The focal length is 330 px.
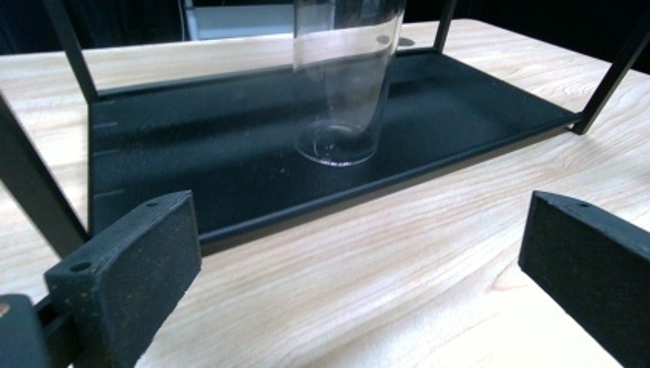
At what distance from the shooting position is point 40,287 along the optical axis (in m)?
0.158

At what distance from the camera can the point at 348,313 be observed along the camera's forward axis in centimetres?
15.7

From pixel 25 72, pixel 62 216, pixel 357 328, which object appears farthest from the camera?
pixel 25 72

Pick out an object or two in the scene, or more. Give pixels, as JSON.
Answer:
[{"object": "clear glass jar", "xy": [345, 85]}]

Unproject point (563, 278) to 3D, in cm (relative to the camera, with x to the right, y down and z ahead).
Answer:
(5.8, 2.3, 7.9)

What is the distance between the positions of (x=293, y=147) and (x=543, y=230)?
181mm

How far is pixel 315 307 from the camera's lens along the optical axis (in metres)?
0.159

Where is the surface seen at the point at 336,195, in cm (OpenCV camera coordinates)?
(0.8, 0.7, 20.0)

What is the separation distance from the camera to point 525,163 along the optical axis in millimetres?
268

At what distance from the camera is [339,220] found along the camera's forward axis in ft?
0.674

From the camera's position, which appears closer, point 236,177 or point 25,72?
point 236,177

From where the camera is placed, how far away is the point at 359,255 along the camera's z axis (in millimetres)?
185

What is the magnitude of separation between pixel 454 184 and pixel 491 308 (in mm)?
99

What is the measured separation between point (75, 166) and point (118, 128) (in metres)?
0.039

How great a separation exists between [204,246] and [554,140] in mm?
310

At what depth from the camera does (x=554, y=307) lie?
0.166m

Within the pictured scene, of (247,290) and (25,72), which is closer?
(247,290)

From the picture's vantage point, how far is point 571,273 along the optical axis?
0.252 feet
